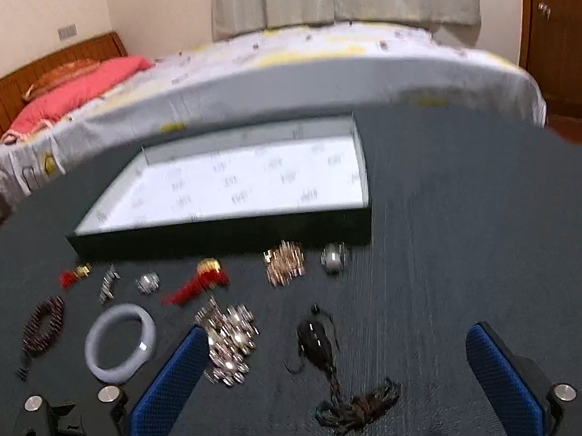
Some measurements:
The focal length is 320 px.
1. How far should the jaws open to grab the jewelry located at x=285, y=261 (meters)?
The estimated width of the jewelry located at x=285, y=261 is 0.030 meters.
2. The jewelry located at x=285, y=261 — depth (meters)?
The scene depth at the jewelry located at x=285, y=261 is 0.239 meters.
